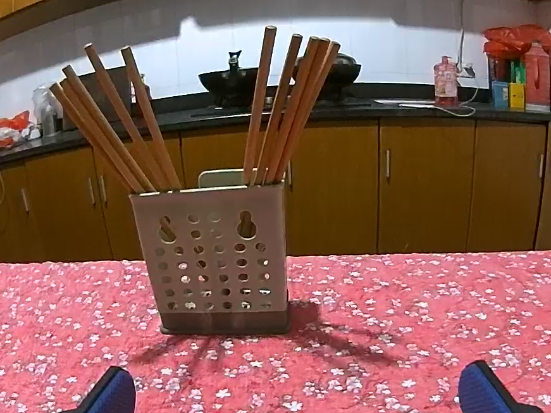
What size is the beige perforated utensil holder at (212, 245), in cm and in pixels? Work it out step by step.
True size ≈ 12.5 cm
Edges: (146, 264), (285, 258)
Size in pixels = √((285 - 146)² + (264 - 258)²) = 139 px
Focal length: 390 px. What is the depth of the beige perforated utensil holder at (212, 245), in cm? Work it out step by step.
Distance = focal length × true size / size in pixels = 390 × 12.5 / 139 = 35.1 cm
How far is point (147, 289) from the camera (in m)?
0.443
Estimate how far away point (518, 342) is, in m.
0.318
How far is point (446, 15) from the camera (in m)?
1.677
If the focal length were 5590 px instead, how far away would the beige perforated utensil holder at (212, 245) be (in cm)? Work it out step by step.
Distance = focal length × true size / size in pixels = 5590 × 12.5 / 139 = 502.7 cm
